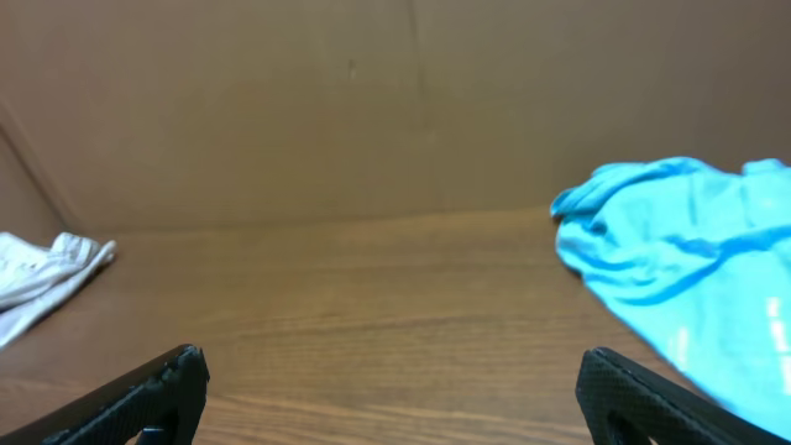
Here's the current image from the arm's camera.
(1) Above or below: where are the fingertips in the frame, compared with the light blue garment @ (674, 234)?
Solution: below
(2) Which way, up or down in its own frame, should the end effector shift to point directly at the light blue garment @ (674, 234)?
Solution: down
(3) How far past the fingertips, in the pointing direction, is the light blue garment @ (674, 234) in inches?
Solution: 11.3
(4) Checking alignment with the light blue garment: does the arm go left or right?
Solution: right
